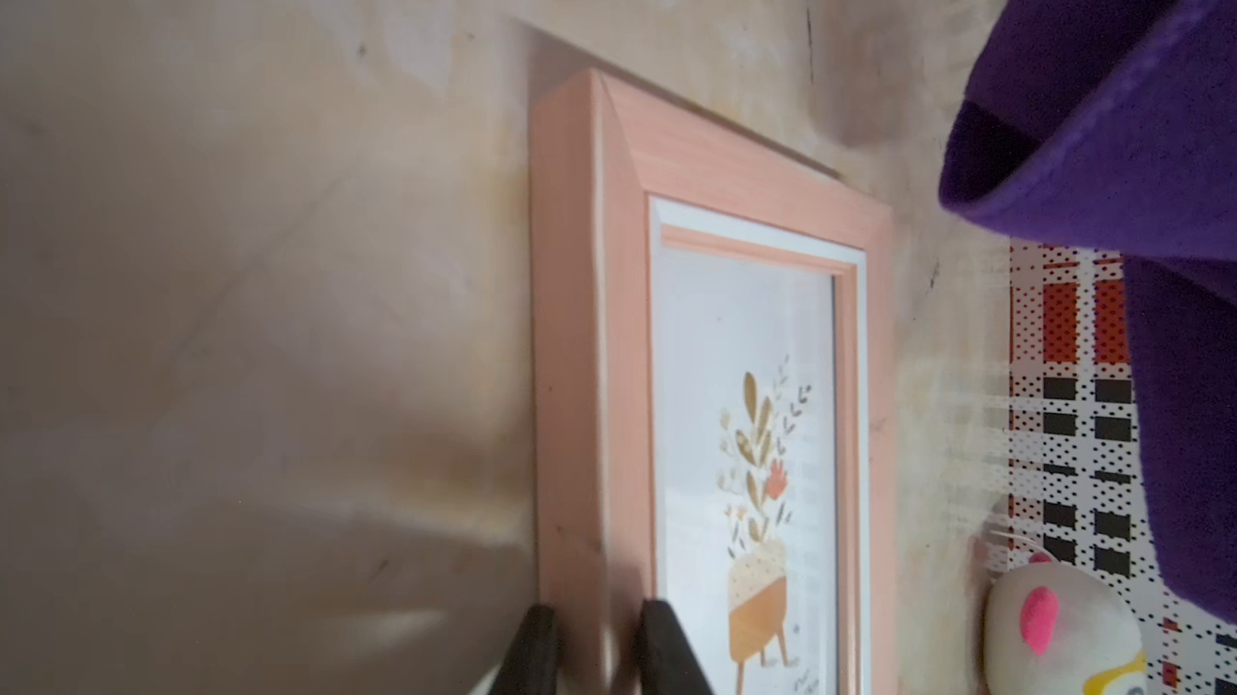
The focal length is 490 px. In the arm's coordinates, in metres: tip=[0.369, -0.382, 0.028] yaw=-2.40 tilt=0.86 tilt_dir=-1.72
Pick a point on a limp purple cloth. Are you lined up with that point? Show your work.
Limp purple cloth: at (1115, 142)
Spot straight below the gripper: (591, 627)
Gap right in the picture ≈ 0.096 m
Gap up in the picture ≈ 0.095 m
Picture right, in the arm's axes = (cos(yaw), sin(yaw)) = (cos(-2.40), sin(-2.40)) = (-0.737, -0.675)
Picture up, in the arm's axes = (-sin(yaw), cos(yaw)) = (0.675, -0.737)
Move = gap right * picture right + gap up * picture up = 0.096 * (-0.737, -0.675) + 0.095 * (0.675, -0.737) = (-0.007, -0.135) m
Target = tip + move = (0.369, -0.382) + (-0.007, -0.135) = (0.362, -0.517) m
Length of the move = sqrt((-0.007)^2 + (-0.135)^2) = 0.135 m
Lined up (within 0.02 m)? 0.135 >= 0.02, so no
